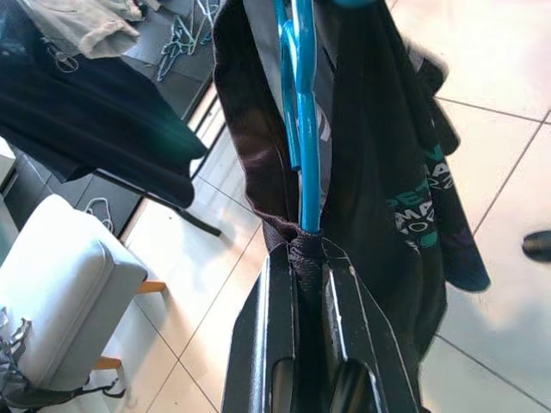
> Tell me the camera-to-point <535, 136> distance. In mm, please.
813
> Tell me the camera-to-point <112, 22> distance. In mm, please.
747
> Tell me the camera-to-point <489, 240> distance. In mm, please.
785
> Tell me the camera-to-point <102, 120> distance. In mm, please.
842
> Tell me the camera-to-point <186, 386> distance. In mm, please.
1019
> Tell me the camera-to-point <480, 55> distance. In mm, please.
938
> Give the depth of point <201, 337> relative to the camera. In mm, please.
1054
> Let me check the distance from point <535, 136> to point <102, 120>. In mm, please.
1035
